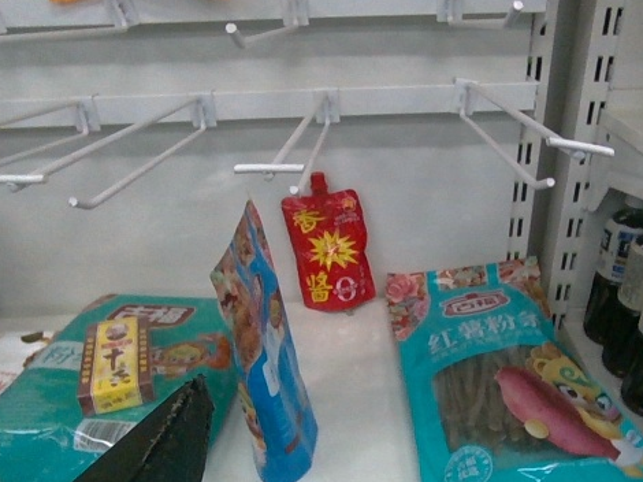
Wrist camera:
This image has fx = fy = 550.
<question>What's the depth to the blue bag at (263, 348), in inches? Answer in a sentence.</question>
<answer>The camera is separated from the blue bag at (263, 348) by 15.9 inches.</answer>
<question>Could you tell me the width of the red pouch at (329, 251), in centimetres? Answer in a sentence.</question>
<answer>The span of the red pouch at (329, 251) from edge to edge is 9.6 centimetres.</answer>
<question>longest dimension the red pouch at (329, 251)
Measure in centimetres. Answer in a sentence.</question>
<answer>The physical length of the red pouch at (329, 251) comes to roughly 17.4 centimetres.</answer>
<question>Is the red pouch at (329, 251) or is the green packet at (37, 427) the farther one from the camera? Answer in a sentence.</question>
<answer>In this photo, of the red pouch at (329, 251) and the green packet at (37, 427), the more distant one is the red pouch.</answer>
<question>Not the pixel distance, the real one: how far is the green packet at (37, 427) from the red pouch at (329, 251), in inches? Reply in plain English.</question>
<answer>Straight-line distance, the green packet at (37, 427) to the red pouch at (329, 251): 14.1 inches.</answer>
